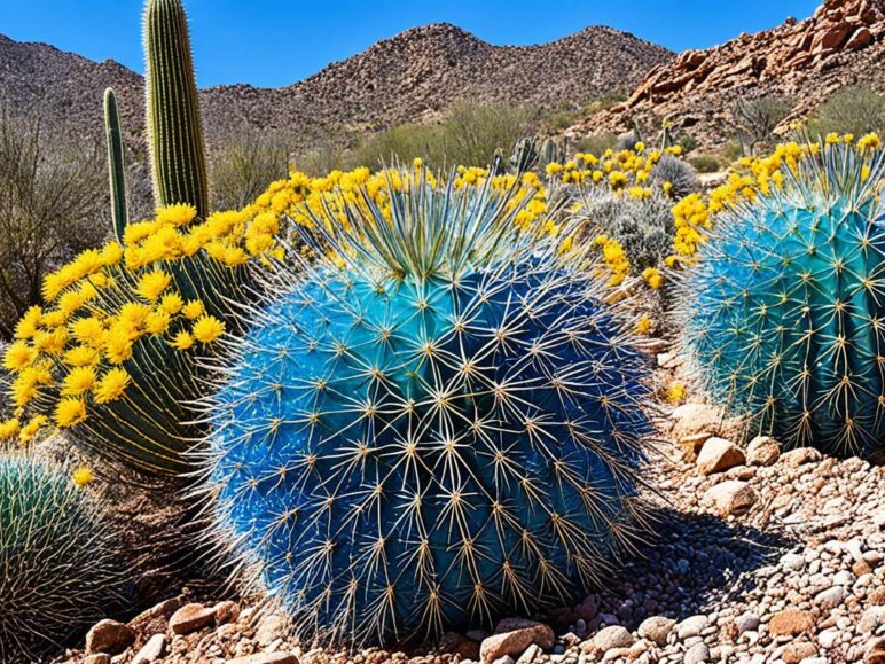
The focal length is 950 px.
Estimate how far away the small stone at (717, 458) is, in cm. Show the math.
Endpoints: (696, 459), (745, 459)
Physical size ≈ 21.6 cm
Apparent size = 745 - 696 = 49 px
Depth = focal length · physical size / apparent size = 950 · 21.6 / 49 = 418.8 cm
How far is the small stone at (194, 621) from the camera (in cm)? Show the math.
Endpoints: (167, 627), (215, 609)
Physical size ≈ 18.1 cm
Apparent size = √((215 - 167)² + (627 - 609)²) = 51 px
Depth = focal length · physical size / apparent size = 950 · 18.1 / 51 = 337.2 cm
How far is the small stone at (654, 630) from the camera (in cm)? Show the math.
Endpoints: (641, 621), (670, 634)
Physical size ≈ 9.2 cm
Apparent size = √((670 - 641)² + (634 - 621)²) = 32 px
Depth = focal length · physical size / apparent size = 950 · 9.2 / 32 = 273.1 cm
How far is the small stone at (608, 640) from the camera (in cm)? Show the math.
Endpoints: (591, 642), (631, 633)
Physical size ≈ 11.8 cm
Apparent size = √((631 - 591)² + (642 - 633)²) = 41 px
Depth = focal length · physical size / apparent size = 950 · 11.8 / 41 = 273.4 cm
